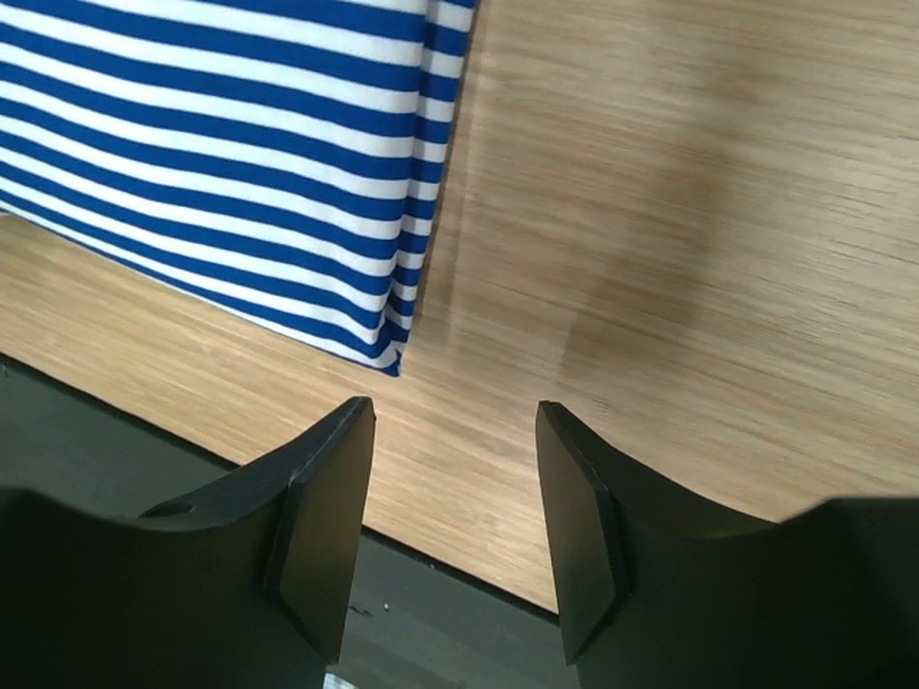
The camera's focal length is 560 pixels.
measured fingertip distance to the cloth seen at (x=244, y=150) ... 0.086 m.
